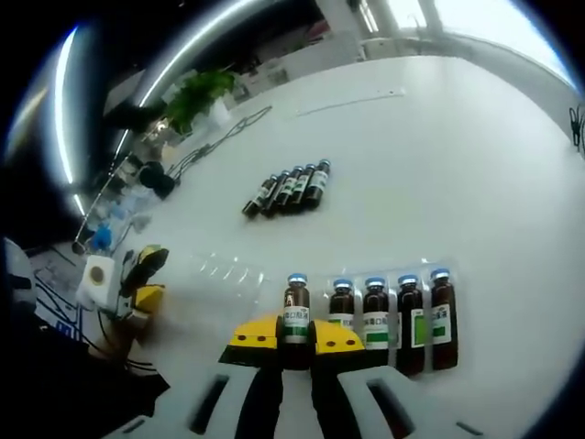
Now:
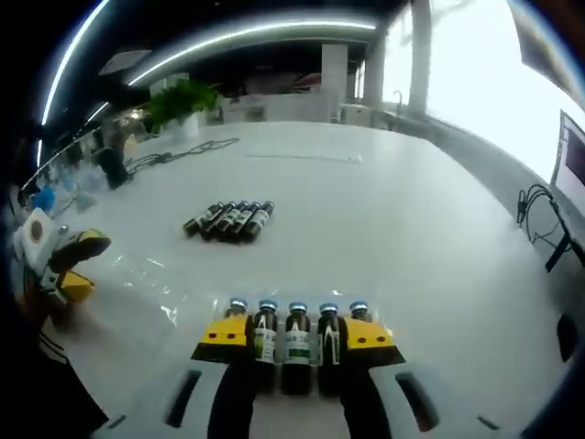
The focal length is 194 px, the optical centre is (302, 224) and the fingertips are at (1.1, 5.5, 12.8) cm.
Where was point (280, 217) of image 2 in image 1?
[339, 174]
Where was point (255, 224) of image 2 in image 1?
[315, 188]
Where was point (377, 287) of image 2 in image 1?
[456, 243]
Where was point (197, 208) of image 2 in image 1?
[251, 189]
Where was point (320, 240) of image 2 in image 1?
[387, 191]
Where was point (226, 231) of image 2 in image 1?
[287, 204]
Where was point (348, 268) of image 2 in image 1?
[422, 222]
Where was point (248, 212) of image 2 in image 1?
[305, 176]
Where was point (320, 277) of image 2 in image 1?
[395, 236]
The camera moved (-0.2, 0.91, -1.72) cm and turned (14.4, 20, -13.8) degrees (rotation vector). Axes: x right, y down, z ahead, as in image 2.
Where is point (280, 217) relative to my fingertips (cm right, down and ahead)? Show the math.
Same point in image 1: (339, 174)
Lens distortion: small
Without the rotation = (339, 174) rotated by (-14.4, -20, 13.8) degrees = (275, 226)
Parallax in y = 226 − 217 = 9 px, too small to triangulate
Depth ≈ 25.9 cm
Right of the camera = (x − centre x) × depth ÷ focal length = (280 − 302) × 25.9 ÷ 194 = -2.9 cm
Down from the camera = (y − centre y) × depth ÷ focal length = (217 − 224) × 25.9 ÷ 194 = -0.9 cm
From the fingertips = (right, down, depth) − fingertips = (-2.9, -0.9, 25.9) − (1.1, 5.5, 12.8) = (-4.0, -6.4, 13.1) cm
If I closed now, would that point be between the fingertips? no
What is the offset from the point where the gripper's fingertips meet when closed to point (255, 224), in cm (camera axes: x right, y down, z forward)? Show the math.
Same point in image 1: (315, 188)
Lens distortion: small
Without the rotation = (315, 188) rotated by (-14.4, -20, 13.8) degrees = (249, 233)
Parallax in y = 233 − 224 = 9 px, too small to triangulate
Depth ≈ 22.3 cm
Right of the camera ≈ -5.6 cm
Down from the camera ≈ 0.0 cm
From the fingertips = (right, down, depth) − fingertips = (-5.6, 0.0, 22.3) − (1.1, 5.5, 12.8) = (-6.7, -5.5, 9.5) cm
If I closed now, would that point be between the fingertips? no
